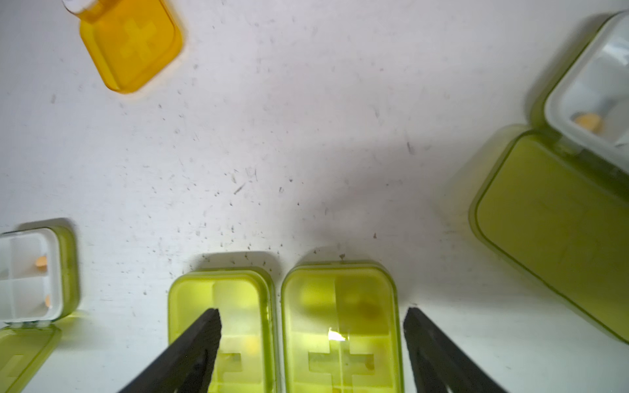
Tell me the distance from the viewpoint to point (320, 270). -> Close to 5.3 inches.
Tell me the distance from the viewpoint to point (122, 373). -> Close to 6.9 inches.
Tell me the distance from the viewpoint to point (345, 130). -> Close to 6.0 inches.
